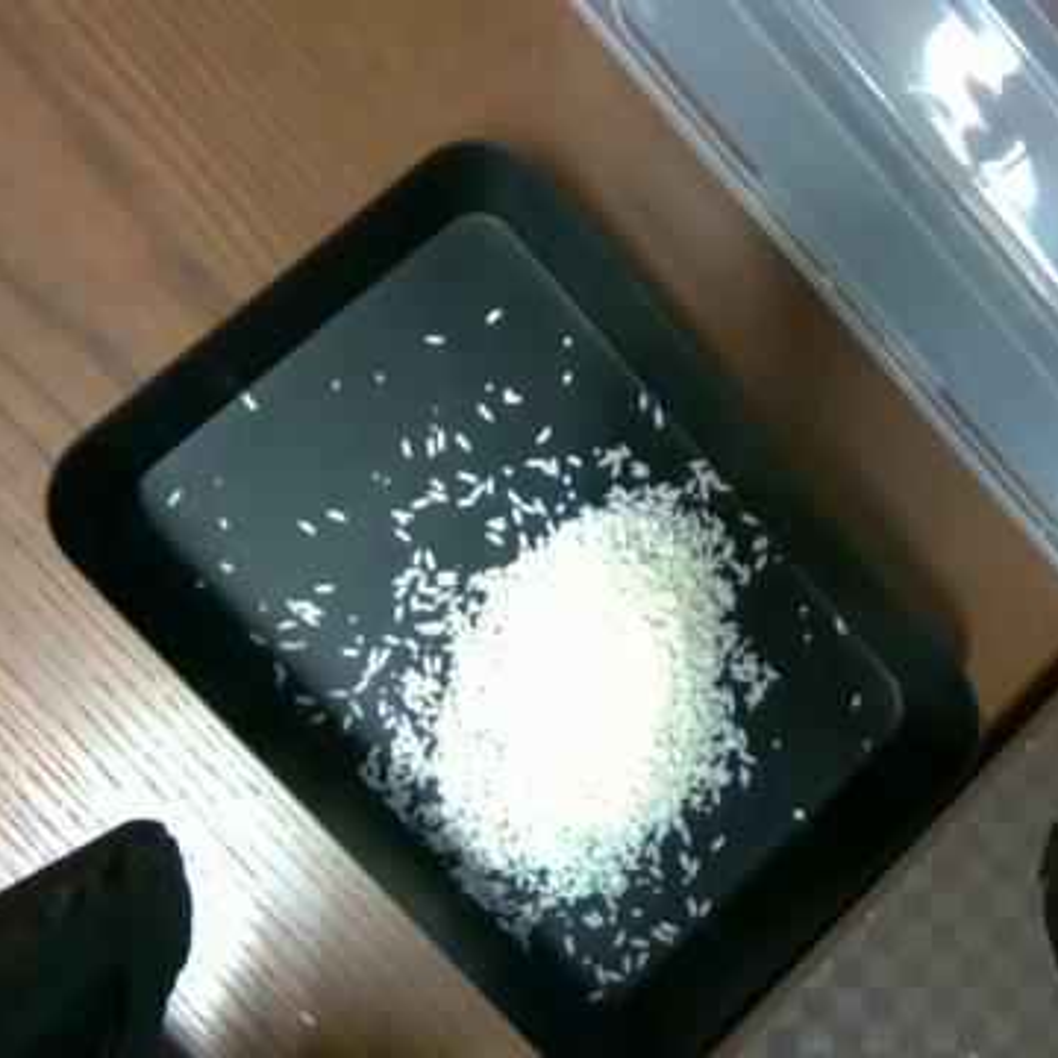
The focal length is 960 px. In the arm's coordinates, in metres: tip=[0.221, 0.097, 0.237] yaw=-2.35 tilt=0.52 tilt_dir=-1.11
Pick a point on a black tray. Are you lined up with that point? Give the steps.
Black tray: pixel (254, 445)
Spot straight below the gripper: (481, 647)
Gap right in the picture ≈ -0.077 m
Gap up in the picture ≈ 0.070 m
Picture right, in the arm's axes = (cos(yaw), sin(yaw)) = (cos(-2.35), sin(-2.35)) = (-0.703, -0.711)
Picture up, in the arm's axes = (-sin(yaw), cos(yaw)) = (0.711, -0.703)
Move = gap right * picture right + gap up * picture up = -0.077 * (-0.703, -0.711) + 0.070 * (0.711, -0.703) = (0.104, 0.006) m
Target = tip + move = (0.221, 0.097) + (0.104, 0.006) = (0.325, 0.103) m
Length of the move = sqrt(0.104^2 + 0.006^2) = 0.104 m
Lined up (within 0.02 m)? 0.104 >= 0.02, so no
